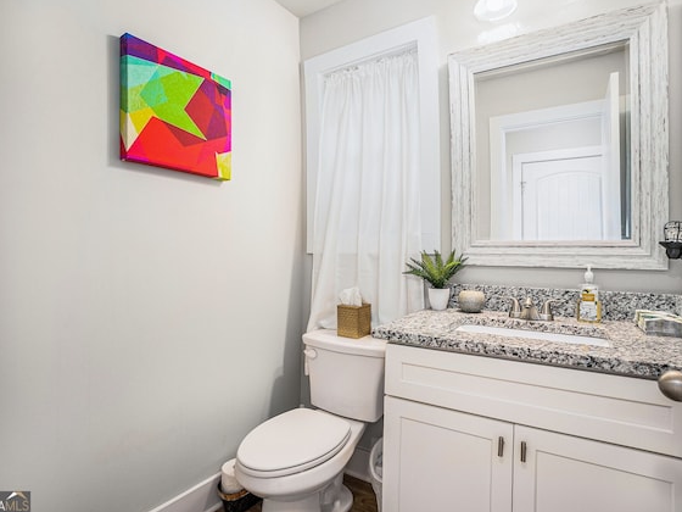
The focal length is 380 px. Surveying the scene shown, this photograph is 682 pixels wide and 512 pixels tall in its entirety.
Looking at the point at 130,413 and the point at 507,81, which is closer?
the point at 130,413

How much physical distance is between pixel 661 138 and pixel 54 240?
6.81 feet

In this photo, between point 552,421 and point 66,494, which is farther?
point 66,494

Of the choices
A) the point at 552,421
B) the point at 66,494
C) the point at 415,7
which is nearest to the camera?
the point at 552,421

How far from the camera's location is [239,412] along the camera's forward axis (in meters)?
1.82

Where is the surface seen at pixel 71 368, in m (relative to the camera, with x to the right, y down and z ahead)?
(-0.88, 0.37, 1.26)

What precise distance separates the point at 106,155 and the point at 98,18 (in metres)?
0.46

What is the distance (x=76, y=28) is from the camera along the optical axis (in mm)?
1264

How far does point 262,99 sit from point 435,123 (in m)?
0.88

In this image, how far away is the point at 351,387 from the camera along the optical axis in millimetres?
1628

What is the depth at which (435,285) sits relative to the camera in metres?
1.73

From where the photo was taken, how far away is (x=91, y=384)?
51.5 inches

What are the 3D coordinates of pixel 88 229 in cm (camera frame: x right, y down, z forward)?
(-85, -9, 130)

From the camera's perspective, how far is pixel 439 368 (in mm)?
1234

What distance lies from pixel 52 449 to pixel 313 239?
1394mm

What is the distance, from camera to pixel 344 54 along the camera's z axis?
6.68ft

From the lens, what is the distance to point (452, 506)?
3.92 ft

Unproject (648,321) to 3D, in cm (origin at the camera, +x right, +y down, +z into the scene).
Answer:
(98, 21, 121)

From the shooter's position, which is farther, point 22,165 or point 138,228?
point 138,228

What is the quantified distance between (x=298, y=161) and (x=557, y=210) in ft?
4.40

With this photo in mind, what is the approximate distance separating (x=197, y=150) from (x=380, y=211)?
2.92ft

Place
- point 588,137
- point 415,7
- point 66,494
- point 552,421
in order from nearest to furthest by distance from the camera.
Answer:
point 552,421 → point 66,494 → point 588,137 → point 415,7

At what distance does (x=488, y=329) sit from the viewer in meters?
1.49
